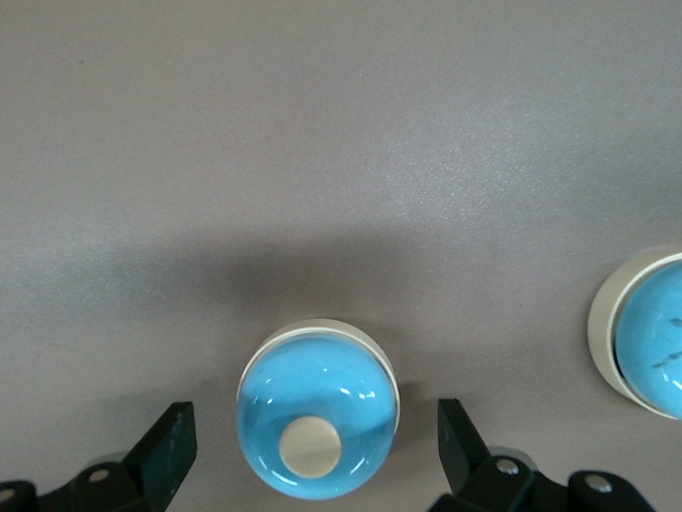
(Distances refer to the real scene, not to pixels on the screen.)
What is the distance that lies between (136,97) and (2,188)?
0.069m

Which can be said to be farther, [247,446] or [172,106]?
[172,106]

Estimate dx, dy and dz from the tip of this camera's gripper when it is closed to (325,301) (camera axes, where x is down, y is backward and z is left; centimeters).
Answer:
(-4.2, -0.4, -0.4)

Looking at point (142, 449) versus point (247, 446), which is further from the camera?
point (247, 446)

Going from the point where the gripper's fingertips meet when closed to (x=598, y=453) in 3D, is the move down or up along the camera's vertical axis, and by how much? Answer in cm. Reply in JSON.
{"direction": "down", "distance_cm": 2.1}

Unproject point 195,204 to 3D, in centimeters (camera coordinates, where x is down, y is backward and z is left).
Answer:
(-2.2, -16.7, 6.0)

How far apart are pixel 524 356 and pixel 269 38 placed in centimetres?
16.3

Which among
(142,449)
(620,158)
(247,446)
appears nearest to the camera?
(142,449)

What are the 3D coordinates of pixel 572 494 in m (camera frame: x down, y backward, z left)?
(0.055, -0.095, -0.054)

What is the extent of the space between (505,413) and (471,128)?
0.116m

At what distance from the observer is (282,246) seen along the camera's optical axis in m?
0.167

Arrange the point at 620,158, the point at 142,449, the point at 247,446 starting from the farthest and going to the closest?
the point at 620,158 > the point at 247,446 > the point at 142,449

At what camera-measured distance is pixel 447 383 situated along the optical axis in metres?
0.168

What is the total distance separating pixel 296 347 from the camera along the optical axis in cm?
14.4

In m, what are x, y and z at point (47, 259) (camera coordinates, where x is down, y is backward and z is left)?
(0.001, -0.171, 0.124)

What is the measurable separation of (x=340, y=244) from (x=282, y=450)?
0.254 feet

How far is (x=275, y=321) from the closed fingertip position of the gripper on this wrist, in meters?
0.038

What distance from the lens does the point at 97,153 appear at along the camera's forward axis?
0.167 m

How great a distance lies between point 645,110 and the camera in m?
0.158

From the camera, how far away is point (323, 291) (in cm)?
16.8

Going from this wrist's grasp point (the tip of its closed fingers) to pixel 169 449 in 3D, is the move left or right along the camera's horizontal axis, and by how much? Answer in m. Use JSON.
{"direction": "left", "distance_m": 0.043}

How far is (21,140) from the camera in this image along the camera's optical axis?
0.552 ft

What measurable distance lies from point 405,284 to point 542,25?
113 mm

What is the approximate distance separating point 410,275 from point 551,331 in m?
0.061

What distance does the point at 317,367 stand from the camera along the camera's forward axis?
139 millimetres

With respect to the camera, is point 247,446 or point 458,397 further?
point 458,397

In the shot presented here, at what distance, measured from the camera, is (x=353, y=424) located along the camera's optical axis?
0.441ft
